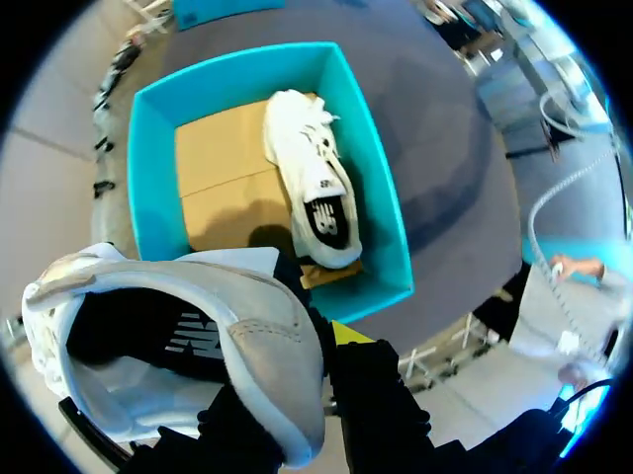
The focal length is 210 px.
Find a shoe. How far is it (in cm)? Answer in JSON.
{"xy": [300, 143], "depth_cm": 25.2}
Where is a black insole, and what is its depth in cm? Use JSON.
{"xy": [326, 214], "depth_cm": 30.4}
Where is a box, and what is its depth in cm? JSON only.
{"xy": [235, 79], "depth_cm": 23.1}
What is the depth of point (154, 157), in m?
0.21
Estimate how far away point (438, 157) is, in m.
0.39
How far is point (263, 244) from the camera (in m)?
0.33
